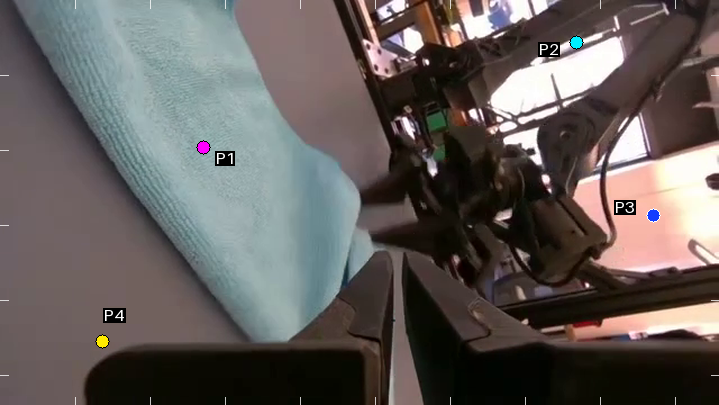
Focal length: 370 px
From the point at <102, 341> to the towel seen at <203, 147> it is 11 centimeters.
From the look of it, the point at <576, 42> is 45 centimeters from the camera.
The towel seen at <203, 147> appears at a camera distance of 21 centimeters.
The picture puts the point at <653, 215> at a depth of 350 centimeters.
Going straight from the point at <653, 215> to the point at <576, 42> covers 399 centimeters.
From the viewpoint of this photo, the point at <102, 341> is 15 centimeters away.
